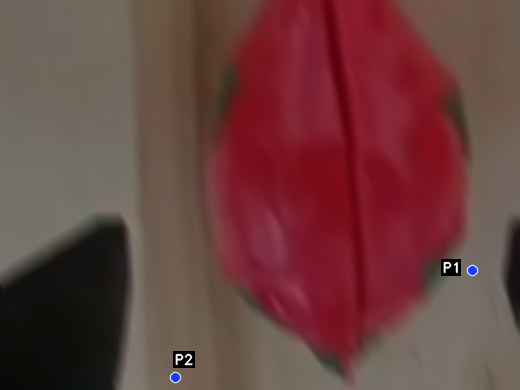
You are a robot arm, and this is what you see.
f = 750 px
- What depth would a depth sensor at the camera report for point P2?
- 192 millimetres
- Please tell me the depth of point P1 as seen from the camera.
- 172 millimetres
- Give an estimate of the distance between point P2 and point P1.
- 77 millimetres
